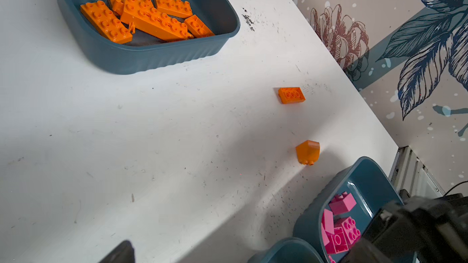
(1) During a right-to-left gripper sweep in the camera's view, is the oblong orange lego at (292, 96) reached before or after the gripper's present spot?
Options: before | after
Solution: before
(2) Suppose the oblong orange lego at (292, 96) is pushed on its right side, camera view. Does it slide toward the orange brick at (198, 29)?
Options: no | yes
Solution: yes
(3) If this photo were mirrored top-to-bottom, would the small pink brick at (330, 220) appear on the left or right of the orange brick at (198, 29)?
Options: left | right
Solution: right
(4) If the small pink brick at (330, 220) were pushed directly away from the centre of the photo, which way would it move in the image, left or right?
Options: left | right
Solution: right
